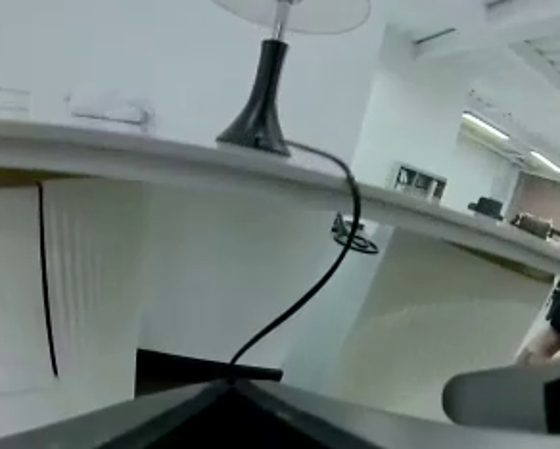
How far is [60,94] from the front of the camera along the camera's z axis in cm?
52.8

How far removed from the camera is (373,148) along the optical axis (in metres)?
3.609

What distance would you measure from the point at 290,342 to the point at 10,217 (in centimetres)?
84.5

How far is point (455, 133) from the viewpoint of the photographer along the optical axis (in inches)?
151.33

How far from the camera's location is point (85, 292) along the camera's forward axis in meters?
0.246

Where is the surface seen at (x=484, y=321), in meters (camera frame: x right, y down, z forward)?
(0.288, 0.128, 0.364)

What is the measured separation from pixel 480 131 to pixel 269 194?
5.176 m

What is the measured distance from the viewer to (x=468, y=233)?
0.237 m

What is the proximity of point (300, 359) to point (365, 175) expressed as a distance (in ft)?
9.585

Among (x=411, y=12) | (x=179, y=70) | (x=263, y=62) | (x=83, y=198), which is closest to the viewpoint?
(x=83, y=198)

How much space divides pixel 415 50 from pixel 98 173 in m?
4.340

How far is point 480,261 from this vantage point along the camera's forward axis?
0.359 m

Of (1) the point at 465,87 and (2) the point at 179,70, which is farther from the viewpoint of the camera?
(1) the point at 465,87

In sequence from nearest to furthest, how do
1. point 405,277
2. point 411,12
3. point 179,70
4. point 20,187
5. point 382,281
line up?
point 20,187
point 405,277
point 382,281
point 179,70
point 411,12

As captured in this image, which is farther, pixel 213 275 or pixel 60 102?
pixel 213 275

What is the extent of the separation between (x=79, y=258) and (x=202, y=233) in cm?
48.5

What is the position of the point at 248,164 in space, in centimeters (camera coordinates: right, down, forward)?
(-1.6, -3.2, 15.3)

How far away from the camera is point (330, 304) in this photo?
5.877 feet

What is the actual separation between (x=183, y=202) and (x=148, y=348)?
0.478 metres

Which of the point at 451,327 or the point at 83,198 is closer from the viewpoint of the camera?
the point at 83,198

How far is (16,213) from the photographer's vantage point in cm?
16.7

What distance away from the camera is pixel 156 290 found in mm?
733

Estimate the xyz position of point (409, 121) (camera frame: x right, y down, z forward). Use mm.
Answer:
(1685, -1311, 3628)
